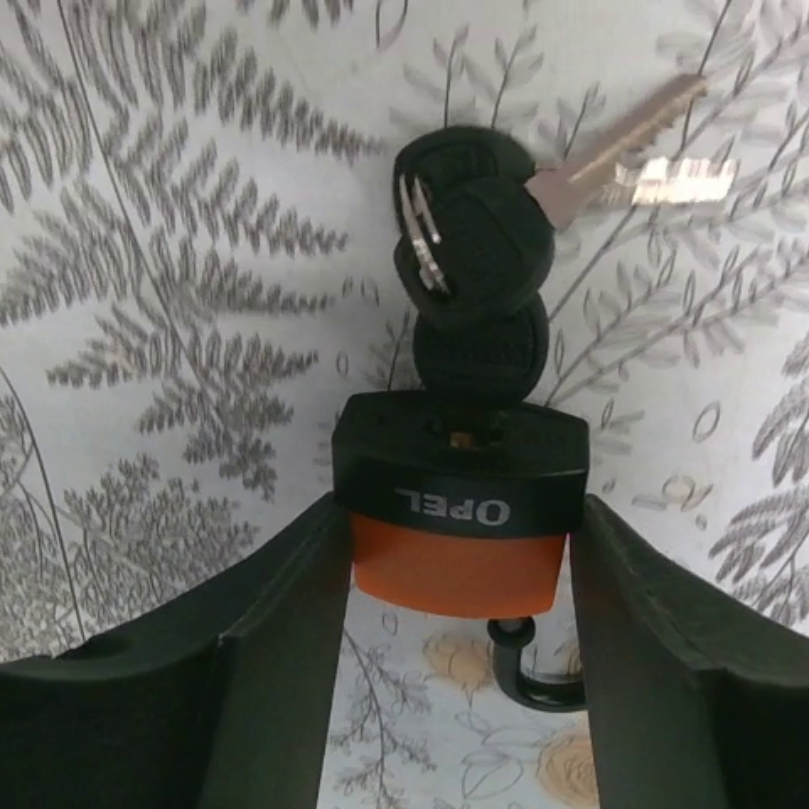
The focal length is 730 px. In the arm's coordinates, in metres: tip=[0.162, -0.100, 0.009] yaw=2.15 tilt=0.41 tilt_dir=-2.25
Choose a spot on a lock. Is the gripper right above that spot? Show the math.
Lock: at (460, 481)
Where the gripper would land: (464, 503)
Gap right in the image ~ 0.002 m
Gap up in the image ~ 0.017 m
Image right, in the arm's axes = (cos(yaw), sin(yaw)) = (cos(2.15), sin(2.15)) = (-0.547, 0.837)
Image up, in the arm's axes = (-sin(yaw), cos(yaw)) = (-0.837, -0.547)
Move = gap right * image right + gap up * image up = 0.002 * (-0.547, 0.837) + 0.017 * (-0.837, -0.547) = (-0.015, -0.008) m
Target = tip + move = (0.162, -0.100) + (-0.015, -0.008) = (0.147, -0.108) m
Length of the move = sqrt((-0.015)**2 + (-0.008)**2) = 0.017 m
Lined up (within 0.02 m)? 0.017 < 0.02, so yes
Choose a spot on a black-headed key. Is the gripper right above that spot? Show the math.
Black-headed key: at (479, 346)
Where the gripper would land: (464, 503)
Gap right in the image ~ 0.004 m
Gap up in the image ~ 0.038 m
Image right, in the arm's axes = (cos(yaw), sin(yaw)) = (cos(2.15), sin(2.15)) = (-0.547, 0.837)
Image up, in the arm's axes = (-sin(yaw), cos(yaw)) = (-0.837, -0.547)
Move = gap right * image right + gap up * image up = 0.004 * (-0.547, 0.837) + 0.038 * (-0.837, -0.547) = (-0.034, -0.017) m
Target = tip + move = (0.162, -0.100) + (-0.034, -0.017) = (0.128, -0.117) m
Length of the move = sqrt((-0.034)**2 + (-0.017)**2) = 0.038 m
Lined up (within 0.02 m)? 0.038 >= 0.02, so no
